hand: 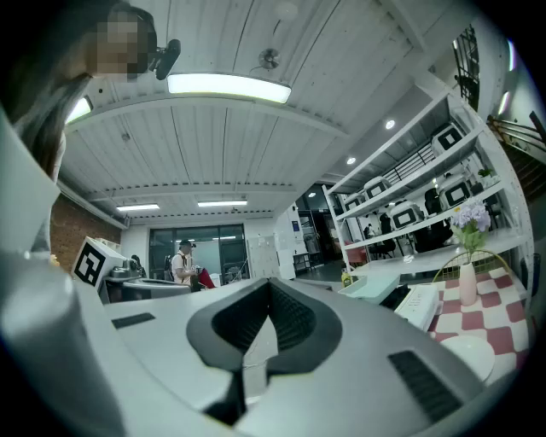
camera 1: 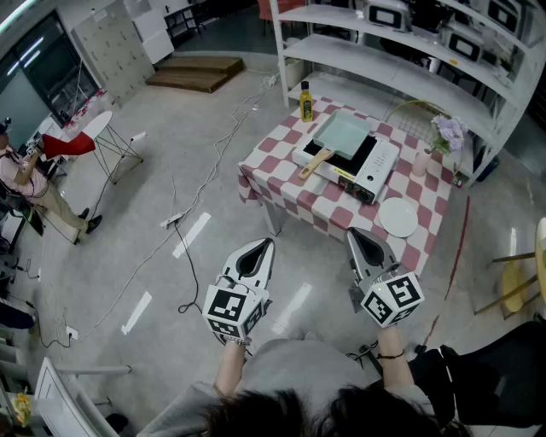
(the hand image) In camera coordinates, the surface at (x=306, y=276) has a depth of 4.19 m.
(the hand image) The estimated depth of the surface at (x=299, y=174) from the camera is 3.15 m.
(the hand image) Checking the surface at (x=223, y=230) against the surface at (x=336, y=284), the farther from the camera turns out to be the surface at (x=223, y=230).
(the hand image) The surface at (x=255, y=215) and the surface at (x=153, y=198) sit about 3.51 m from each other.
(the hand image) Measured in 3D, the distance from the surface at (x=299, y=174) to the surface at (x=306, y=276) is 3.35 m.
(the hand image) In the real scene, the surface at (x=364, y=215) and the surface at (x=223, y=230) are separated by 4.55 m, point to point.
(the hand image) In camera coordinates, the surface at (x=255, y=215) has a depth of 5.12 m.
